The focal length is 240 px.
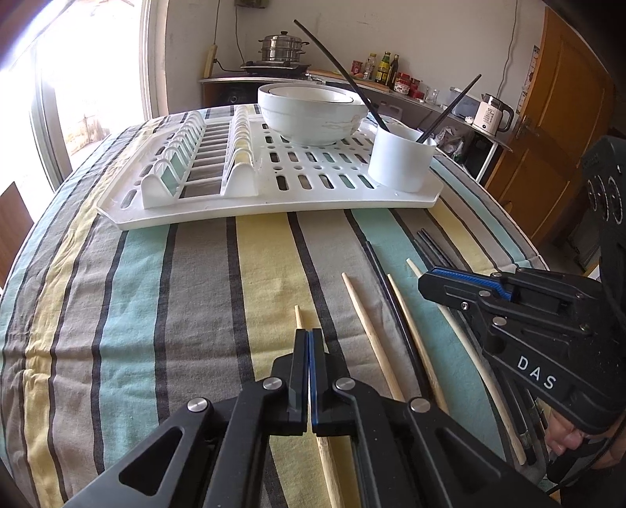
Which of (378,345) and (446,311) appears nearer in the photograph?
(378,345)

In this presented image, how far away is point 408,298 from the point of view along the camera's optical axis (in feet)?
0.546

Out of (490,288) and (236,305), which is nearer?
(490,288)

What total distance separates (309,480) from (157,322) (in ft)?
0.418

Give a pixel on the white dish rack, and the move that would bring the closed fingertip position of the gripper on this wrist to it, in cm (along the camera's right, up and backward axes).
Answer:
[321, 188], offset (1.1, 11.8, -9.5)

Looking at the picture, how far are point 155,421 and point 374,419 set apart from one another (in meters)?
0.113

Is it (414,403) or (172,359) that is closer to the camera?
(414,403)

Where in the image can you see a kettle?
(491, 113)

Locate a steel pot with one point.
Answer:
[280, 47]

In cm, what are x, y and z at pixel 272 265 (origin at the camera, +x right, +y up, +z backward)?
(-2.6, 0.5, -16.9)

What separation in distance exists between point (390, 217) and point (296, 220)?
9.4 cm

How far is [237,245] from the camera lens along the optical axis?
6.93 inches

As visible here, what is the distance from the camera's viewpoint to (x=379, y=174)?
9.45 inches

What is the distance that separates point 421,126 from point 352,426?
5.931 feet

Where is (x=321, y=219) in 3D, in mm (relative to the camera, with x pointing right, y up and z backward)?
(10, 47, -207)

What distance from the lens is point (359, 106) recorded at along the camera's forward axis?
0.236 metres

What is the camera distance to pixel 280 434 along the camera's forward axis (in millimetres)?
71

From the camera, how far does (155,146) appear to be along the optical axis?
0.873ft

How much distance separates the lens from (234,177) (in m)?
0.185

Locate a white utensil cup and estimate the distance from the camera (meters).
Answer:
(401, 159), 0.212 meters

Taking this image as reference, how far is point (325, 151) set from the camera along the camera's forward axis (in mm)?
295
